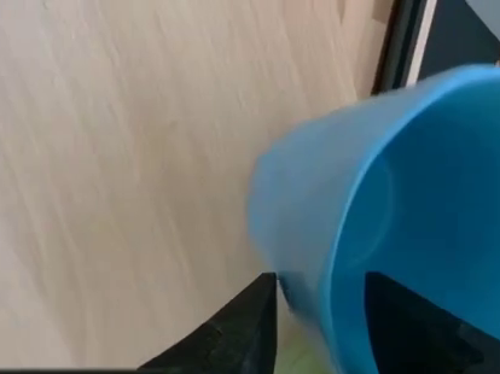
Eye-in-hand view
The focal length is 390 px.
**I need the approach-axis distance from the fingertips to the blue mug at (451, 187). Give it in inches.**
1.6 inches in the pointing direction.

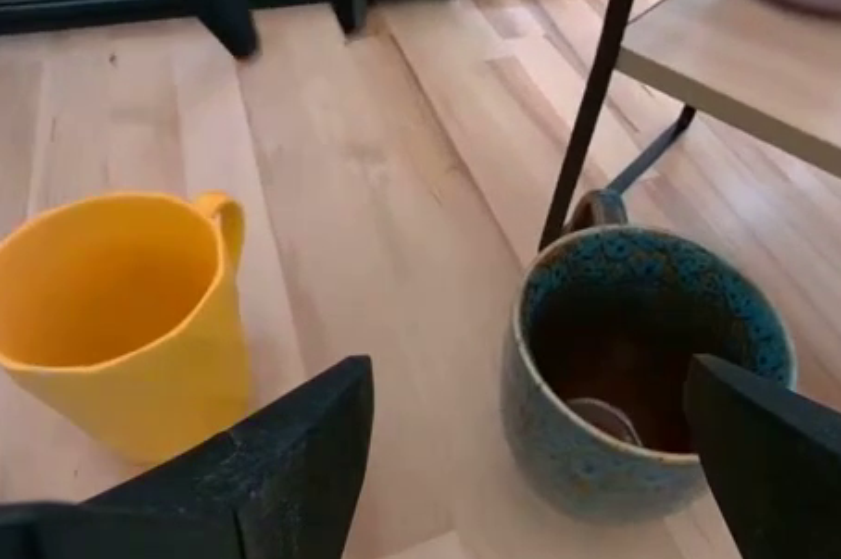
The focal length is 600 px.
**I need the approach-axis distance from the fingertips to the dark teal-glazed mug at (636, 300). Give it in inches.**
5.8 inches in the pointing direction.

